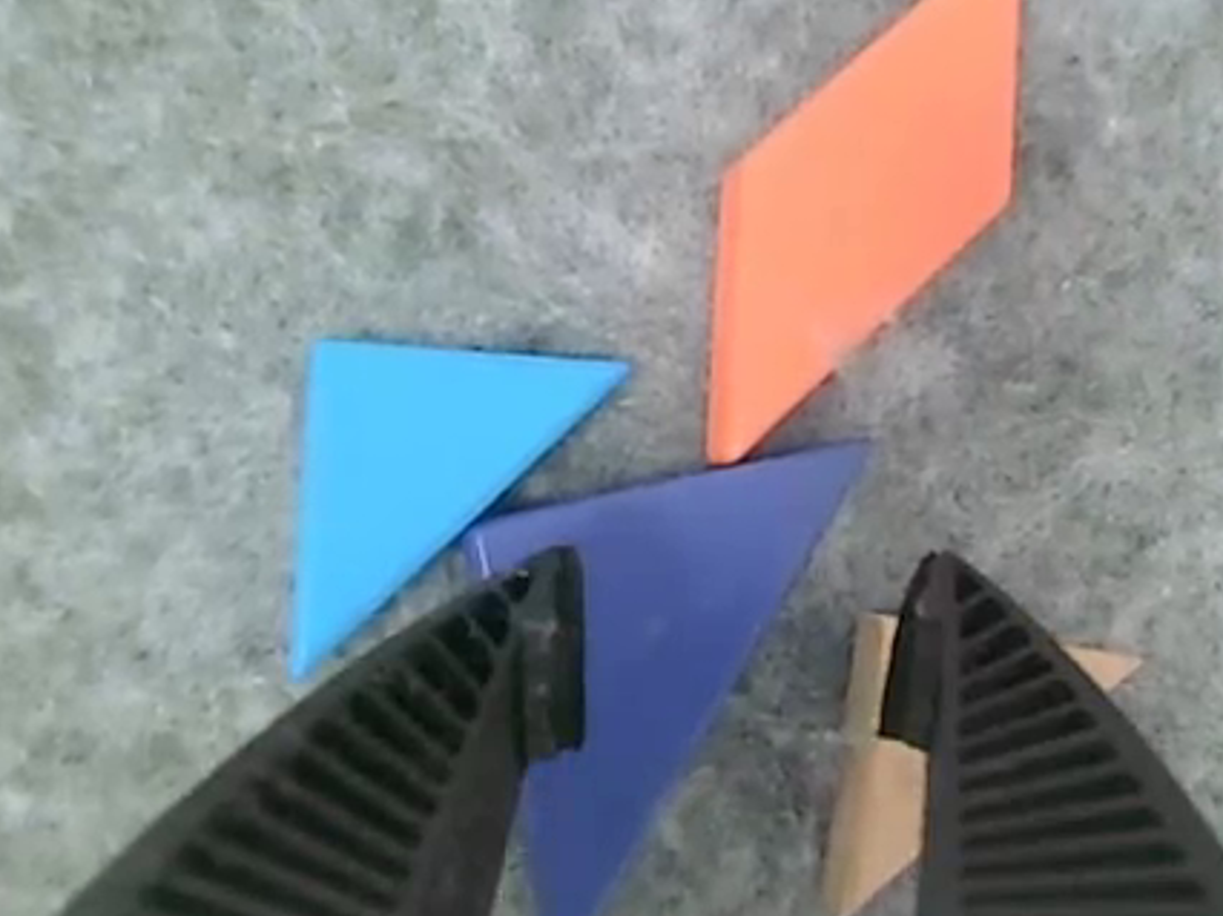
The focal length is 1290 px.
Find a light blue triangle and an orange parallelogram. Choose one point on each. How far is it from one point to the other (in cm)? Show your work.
Light blue triangle: at (397, 472), depth ≈ 13.6 cm
Orange parallelogram: at (865, 196), depth ≈ 15.4 cm
Offset across the image ≈ 6.1 cm
Depth offset = 15.4 − 13.6 = 1.8 cm
Total distance = √(offset across the image² + depth offset²) = √(6.1² + 1.8²) = 6.4 cm
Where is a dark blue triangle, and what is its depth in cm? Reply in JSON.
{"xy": [655, 613], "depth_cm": 14.3}
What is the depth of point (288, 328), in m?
0.141
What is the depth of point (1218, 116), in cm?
17.5
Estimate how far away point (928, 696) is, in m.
0.118
